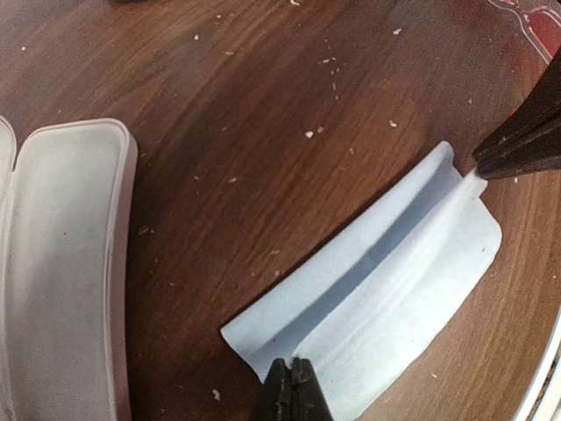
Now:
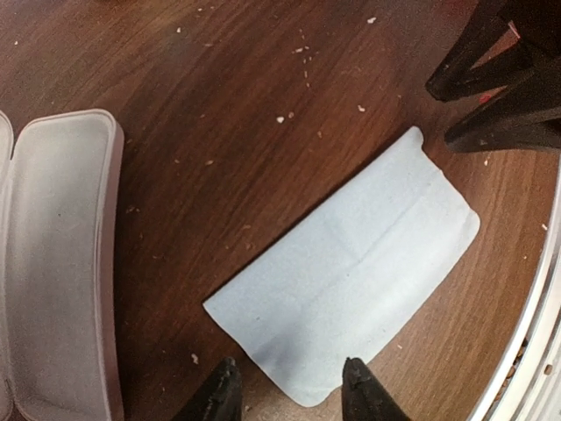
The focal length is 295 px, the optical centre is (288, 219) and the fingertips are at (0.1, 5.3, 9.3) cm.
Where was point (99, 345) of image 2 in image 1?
[109, 376]
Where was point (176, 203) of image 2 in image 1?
[196, 225]
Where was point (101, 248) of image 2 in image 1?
[111, 273]
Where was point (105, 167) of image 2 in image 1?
[117, 183]
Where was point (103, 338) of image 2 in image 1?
[114, 370]
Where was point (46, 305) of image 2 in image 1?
[50, 333]
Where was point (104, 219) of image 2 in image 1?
[115, 240]
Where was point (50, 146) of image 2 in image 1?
[56, 157]
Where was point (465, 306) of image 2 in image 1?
[499, 330]
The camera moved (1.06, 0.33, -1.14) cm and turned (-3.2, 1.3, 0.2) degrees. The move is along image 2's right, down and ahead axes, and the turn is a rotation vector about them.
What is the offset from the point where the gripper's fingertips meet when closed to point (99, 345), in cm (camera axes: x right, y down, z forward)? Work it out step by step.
Match in image 1: (109, 376)
Lens distortion: too large to triangulate
Depth ≈ 10.2 cm
Right of the camera ≈ -8.1 cm
Down from the camera ≈ 5.4 cm
Offset = (right, down, depth) - fingertips = (-8.1, 5.4, 10.2) - (0.1, 5.3, 9.3) = (-8.2, 0.1, 0.9) cm
Between the fingers? no
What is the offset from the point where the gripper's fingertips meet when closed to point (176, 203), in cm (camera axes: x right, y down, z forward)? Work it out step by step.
Match in image 1: (196, 225)
Lens distortion: too large to triangulate
Depth ≈ 13.0 cm
Right of the camera ≈ -5.2 cm
Down from the camera ≈ -0.7 cm
Offset = (right, down, depth) - fingertips = (-5.2, -0.7, 13.0) - (0.1, 5.3, 9.3) = (-5.3, -6.0, 3.7) cm
Between the fingers? no
